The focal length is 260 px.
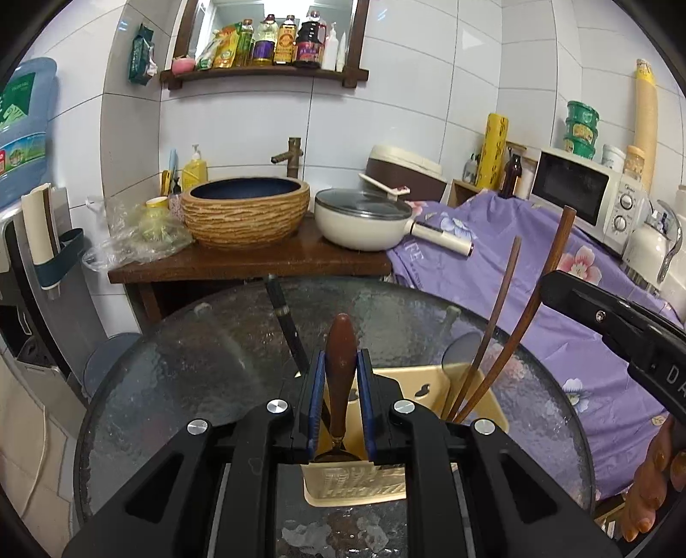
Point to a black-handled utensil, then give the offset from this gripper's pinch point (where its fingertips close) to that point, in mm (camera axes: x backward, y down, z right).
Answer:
(285, 318), offset (-23, -17, -33)

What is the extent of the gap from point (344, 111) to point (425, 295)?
76.5 cm

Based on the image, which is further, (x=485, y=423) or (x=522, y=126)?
(x=522, y=126)

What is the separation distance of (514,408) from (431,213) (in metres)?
0.600

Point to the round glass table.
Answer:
(206, 369)

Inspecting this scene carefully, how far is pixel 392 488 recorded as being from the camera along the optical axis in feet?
0.587

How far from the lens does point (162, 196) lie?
2.443 ft

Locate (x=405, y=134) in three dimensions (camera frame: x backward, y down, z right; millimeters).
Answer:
(-942, -643, 264)

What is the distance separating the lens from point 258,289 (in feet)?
1.730

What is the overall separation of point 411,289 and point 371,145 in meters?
0.678

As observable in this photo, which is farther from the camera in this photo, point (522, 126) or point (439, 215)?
point (522, 126)

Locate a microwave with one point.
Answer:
(588, 193)

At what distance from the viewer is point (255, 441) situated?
0.203 feet

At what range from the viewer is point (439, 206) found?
818 mm

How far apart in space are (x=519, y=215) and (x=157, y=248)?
1.145 metres

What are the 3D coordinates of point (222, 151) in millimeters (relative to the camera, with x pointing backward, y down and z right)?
(-815, -514, -451)

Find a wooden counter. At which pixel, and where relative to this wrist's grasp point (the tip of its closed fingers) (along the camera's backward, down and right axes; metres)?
[257, 262], offset (-0.481, -0.098, -0.205)

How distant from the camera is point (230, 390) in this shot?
1.029 ft

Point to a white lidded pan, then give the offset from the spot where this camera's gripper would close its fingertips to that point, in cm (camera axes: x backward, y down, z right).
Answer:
(365, 219), offset (-50.4, -20.5, 5.6)

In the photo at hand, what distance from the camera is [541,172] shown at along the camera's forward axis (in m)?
0.704

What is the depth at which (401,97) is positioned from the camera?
33.31 inches

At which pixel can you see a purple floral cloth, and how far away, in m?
[556,350], 0.488 m

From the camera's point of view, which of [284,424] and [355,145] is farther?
[355,145]
